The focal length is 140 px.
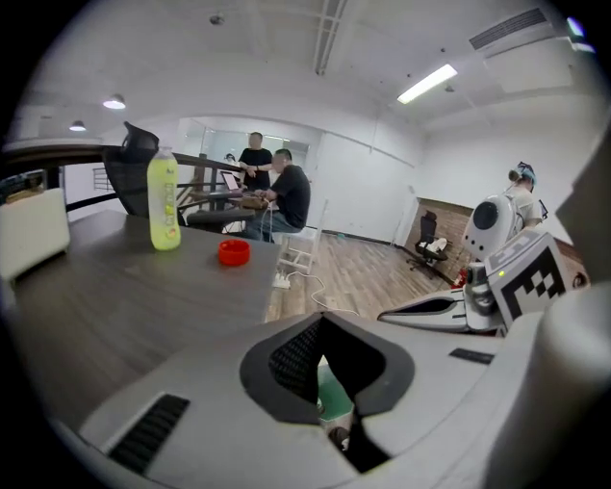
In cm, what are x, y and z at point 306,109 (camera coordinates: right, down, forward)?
(-3.1, -244.8, 204.5)

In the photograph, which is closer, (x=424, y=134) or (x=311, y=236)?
(x=311, y=236)

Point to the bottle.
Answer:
[163, 204]

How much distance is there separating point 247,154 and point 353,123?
2054mm

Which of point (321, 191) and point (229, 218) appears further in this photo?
point (321, 191)

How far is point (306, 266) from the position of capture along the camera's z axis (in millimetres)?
1687

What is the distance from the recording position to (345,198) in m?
2.851

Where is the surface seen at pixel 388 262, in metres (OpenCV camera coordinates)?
(1.442, 0.321, 2.300)

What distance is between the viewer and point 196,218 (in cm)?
40.0

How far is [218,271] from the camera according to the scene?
0.227 metres

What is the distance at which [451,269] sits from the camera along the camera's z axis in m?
1.822

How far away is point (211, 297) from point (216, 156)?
4.898 meters

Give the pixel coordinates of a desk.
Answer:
(205, 279)

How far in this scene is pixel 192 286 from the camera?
18.2cm

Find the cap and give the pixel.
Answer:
(235,251)

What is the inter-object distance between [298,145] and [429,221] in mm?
3894

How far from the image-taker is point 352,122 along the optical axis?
218.2 cm

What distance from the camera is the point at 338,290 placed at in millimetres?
1394

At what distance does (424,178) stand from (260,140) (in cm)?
342.0

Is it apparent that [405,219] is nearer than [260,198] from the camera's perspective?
No
